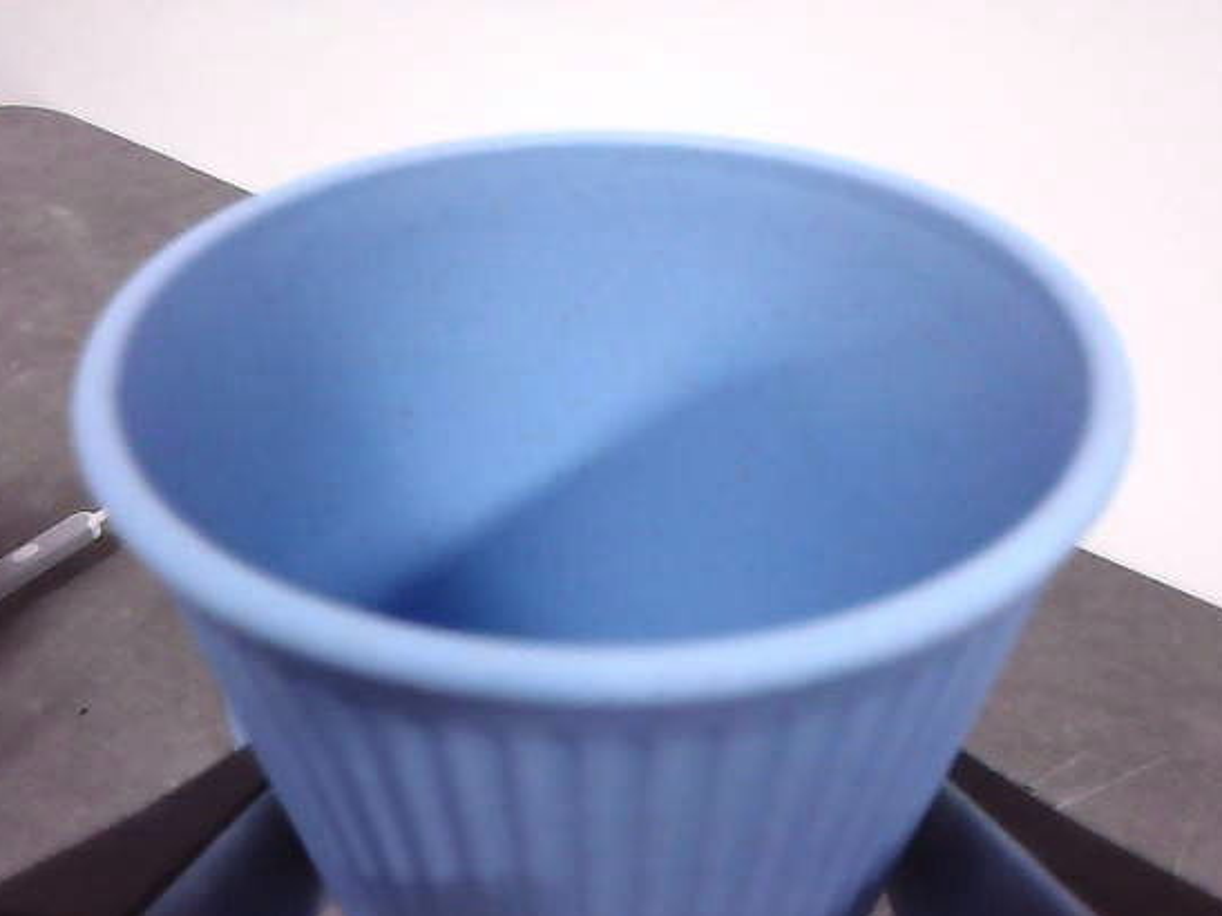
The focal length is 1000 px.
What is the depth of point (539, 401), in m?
0.118
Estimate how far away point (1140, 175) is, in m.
0.640
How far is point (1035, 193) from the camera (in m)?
0.670
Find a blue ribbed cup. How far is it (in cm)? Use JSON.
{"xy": [604, 497], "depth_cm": 12.6}
